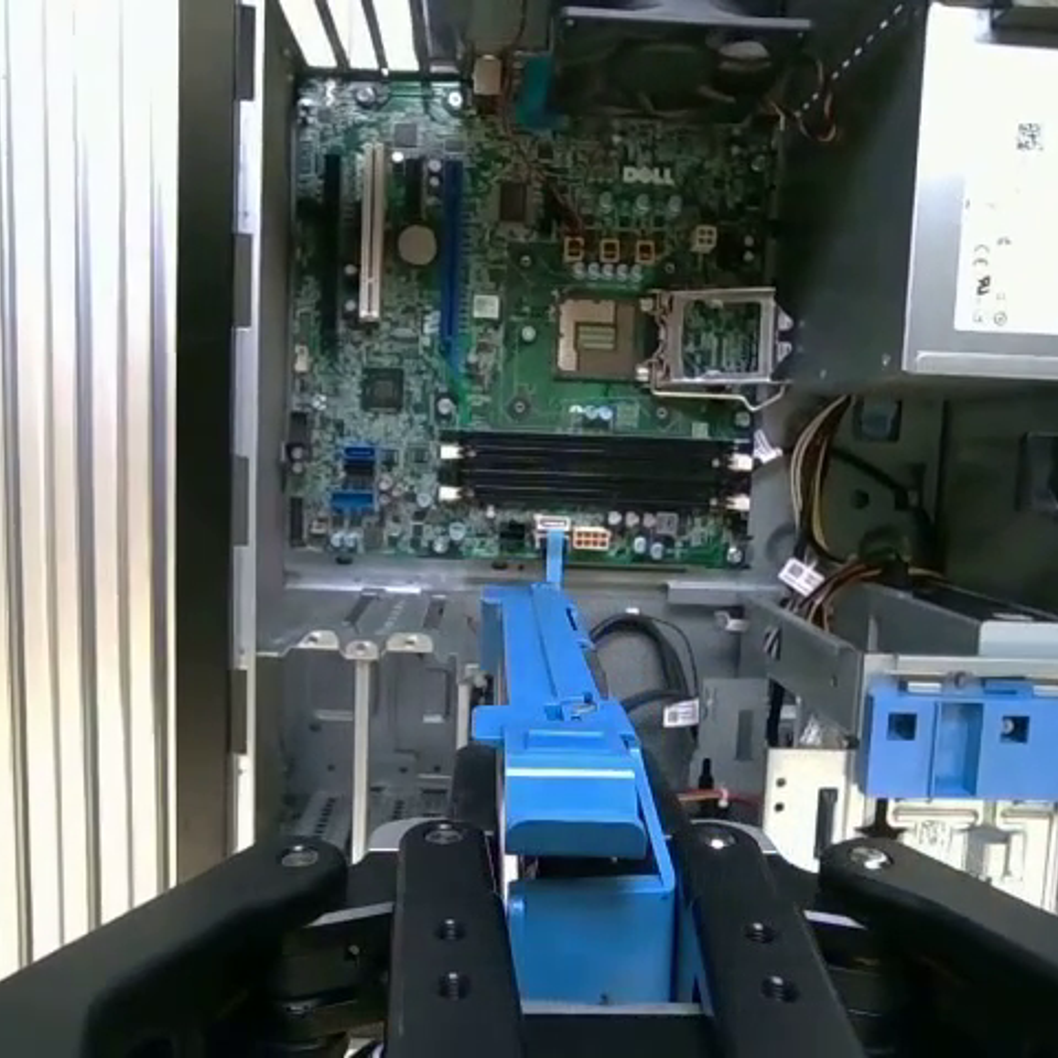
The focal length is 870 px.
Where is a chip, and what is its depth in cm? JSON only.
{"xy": [384, 384], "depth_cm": 45.3}
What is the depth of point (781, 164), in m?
0.449
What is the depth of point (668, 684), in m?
0.481
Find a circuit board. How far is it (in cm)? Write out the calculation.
Location: (477, 331)
Edges: (524, 557), (537, 132)
Size in pixels = √((537 − 524)² + (557 − 132)²) = 425 px
Physical size ≈ 21.9 cm
Distance = focal length × physical size ÷ size in pixels = 870 × 21.9 ÷ 425 = 44.8 cm
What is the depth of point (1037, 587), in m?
0.368
